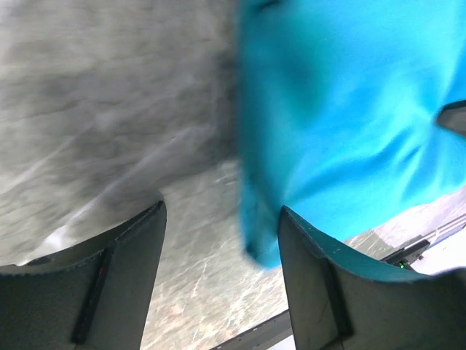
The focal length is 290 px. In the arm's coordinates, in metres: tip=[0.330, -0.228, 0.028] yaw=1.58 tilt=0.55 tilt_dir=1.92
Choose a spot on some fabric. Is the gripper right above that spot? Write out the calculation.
Fabric: at (346, 83)
Going straight down, the gripper lands at: (206, 190)
Offset right in the image ≈ 0.068 m
Offset up in the image ≈ 0.056 m
Image right, in the arm's axes = (cos(yaw), sin(yaw)) = (cos(1.58), sin(1.58)) = (-0.009, 1.000)
Image up, in the arm's axes = (-sin(yaw), cos(yaw)) = (-1.000, -0.009)
Move = offset right × image right + offset up × image up = 0.068 × (-0.009, 1.000) + 0.056 × (-1.000, -0.009) = (-0.057, 0.067) m
Target = tip + move = (0.330, -0.228) + (-0.057, 0.067) = (0.273, -0.161) m
Distance to move = √((-0.057)² + 0.067²) = 0.088 m
Lined up (within 0.02 m)? 0.088 ≥ 0.02, so no
